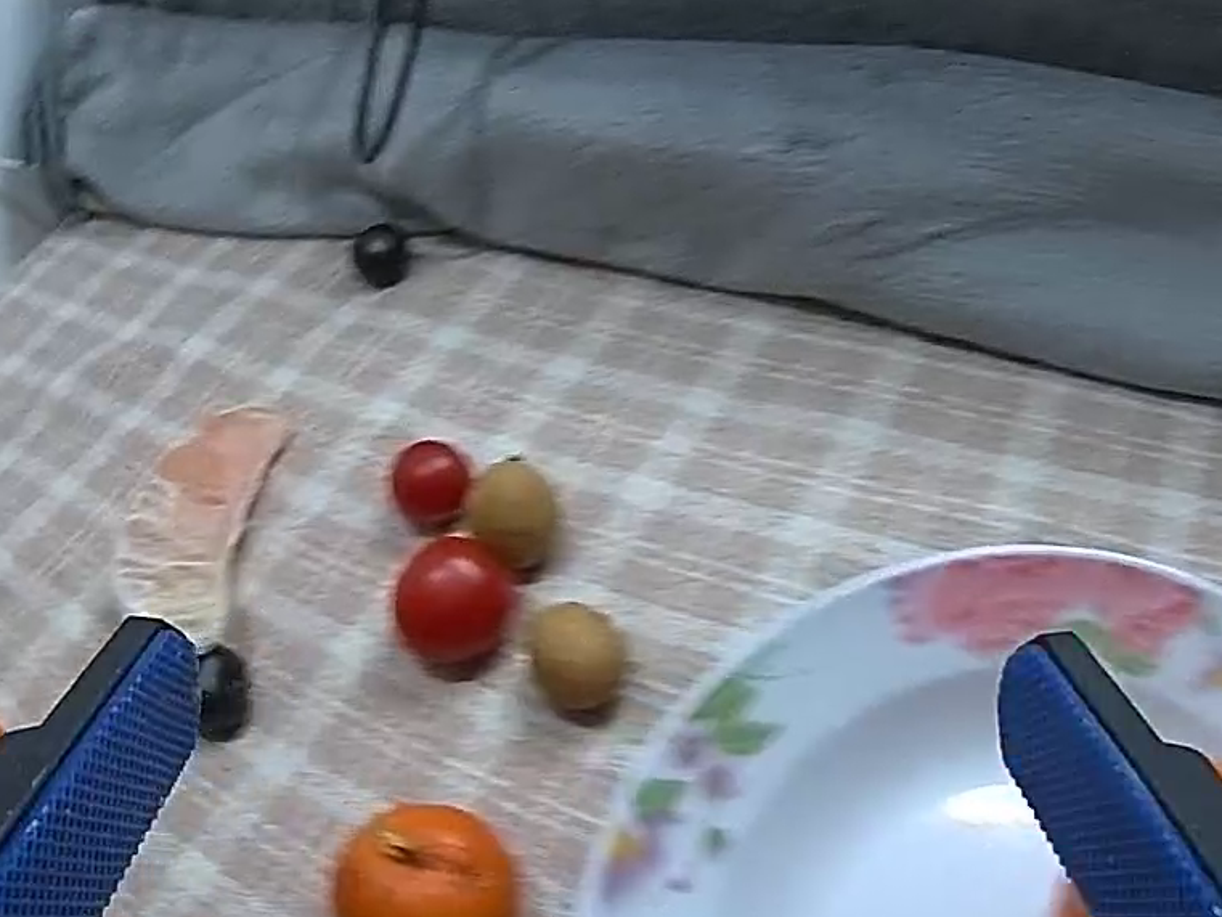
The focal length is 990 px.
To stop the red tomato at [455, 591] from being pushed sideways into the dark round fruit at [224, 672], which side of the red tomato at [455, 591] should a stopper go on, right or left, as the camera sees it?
Left
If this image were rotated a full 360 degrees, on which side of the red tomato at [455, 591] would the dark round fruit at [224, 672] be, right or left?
Left
